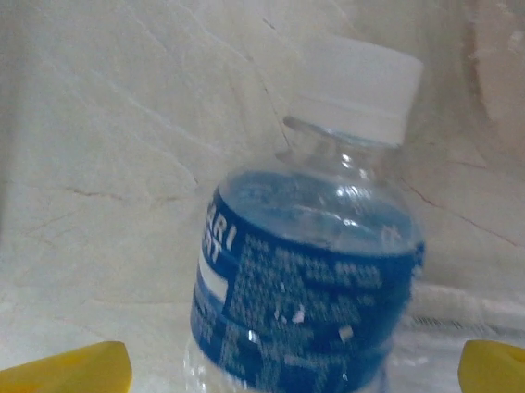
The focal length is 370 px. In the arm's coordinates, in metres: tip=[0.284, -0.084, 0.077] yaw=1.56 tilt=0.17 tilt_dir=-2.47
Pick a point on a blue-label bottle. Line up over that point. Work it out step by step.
Blue-label bottle: pixel (306, 306)
Where the gripper would land: (294, 360)
Gap right in the picture ≈ 0.004 m
Gap up in the picture ≈ 0.018 m
Picture right, in the arm's axes = (cos(yaw), sin(yaw)) = (cos(1.56), sin(1.56)) = (0.011, 1.000)
Picture up, in the arm's axes = (-sin(yaw), cos(yaw)) = (-1.000, 0.011)
Move = gap right · picture right + gap up · picture up = 0.004 · (0.011, 1.000) + 0.018 · (-1.000, 0.011) = (-0.018, 0.004) m
Target = tip + move = (0.284, -0.084) + (-0.018, 0.004) = (0.266, -0.080) m
Distance to move = √((-0.018)² + 0.004²) = 0.018 m
Lined up before the move (within 0.02 m)? 0.018 < 0.02, so yes
